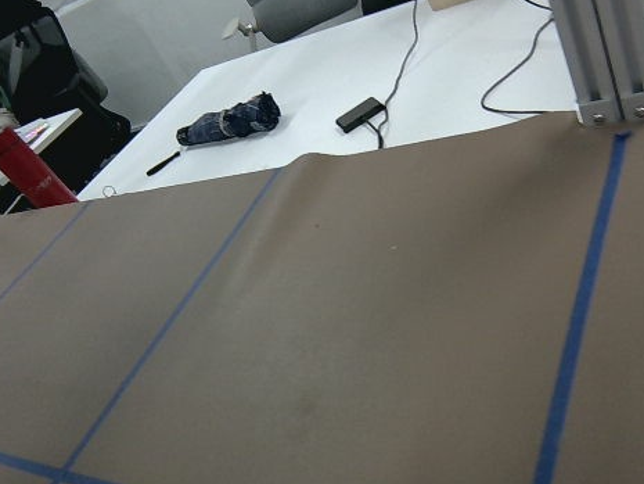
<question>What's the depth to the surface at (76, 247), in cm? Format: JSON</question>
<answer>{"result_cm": 80}</answer>
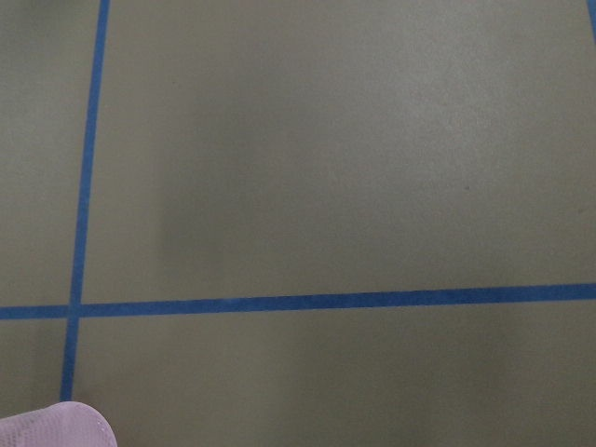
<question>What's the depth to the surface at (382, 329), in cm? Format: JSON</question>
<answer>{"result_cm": 28}</answer>
